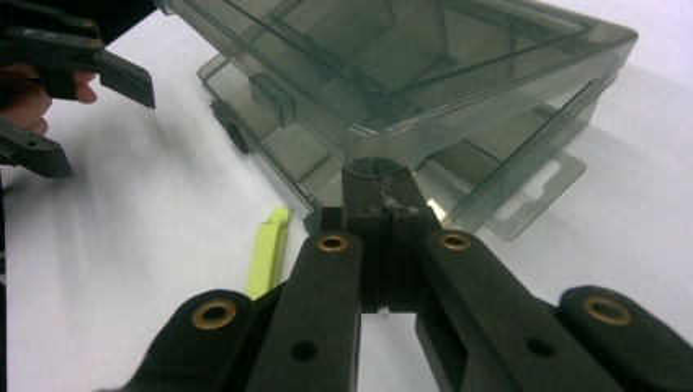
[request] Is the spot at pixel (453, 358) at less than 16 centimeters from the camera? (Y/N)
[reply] Y
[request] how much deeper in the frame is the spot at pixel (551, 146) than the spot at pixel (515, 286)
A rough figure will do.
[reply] approximately 7 centimeters
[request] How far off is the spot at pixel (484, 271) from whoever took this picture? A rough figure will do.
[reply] approximately 7 centimeters
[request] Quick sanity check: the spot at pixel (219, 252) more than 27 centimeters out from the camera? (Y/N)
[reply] N
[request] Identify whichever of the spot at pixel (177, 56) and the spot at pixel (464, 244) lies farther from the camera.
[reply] the spot at pixel (177, 56)
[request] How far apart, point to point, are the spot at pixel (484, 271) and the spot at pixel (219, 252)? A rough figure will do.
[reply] approximately 18 centimeters
